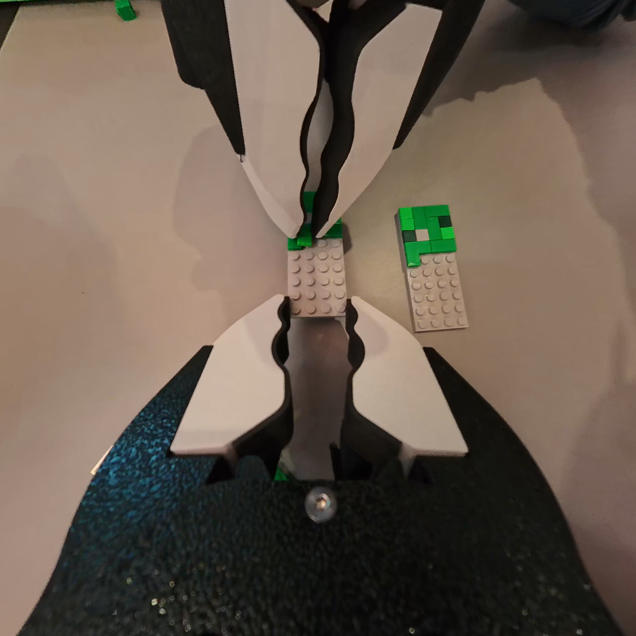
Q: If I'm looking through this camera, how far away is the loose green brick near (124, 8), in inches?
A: 7.8 in.
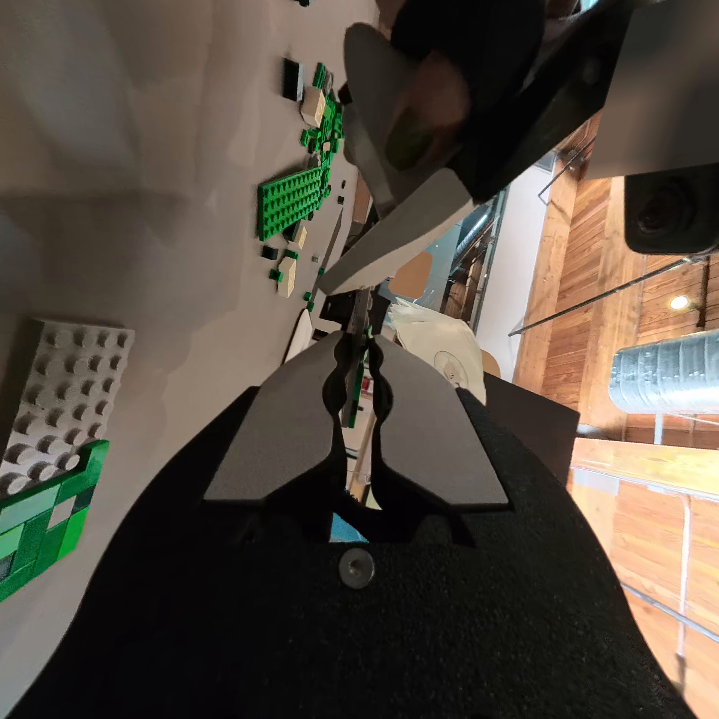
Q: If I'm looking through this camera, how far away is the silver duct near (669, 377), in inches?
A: 69.3 in.
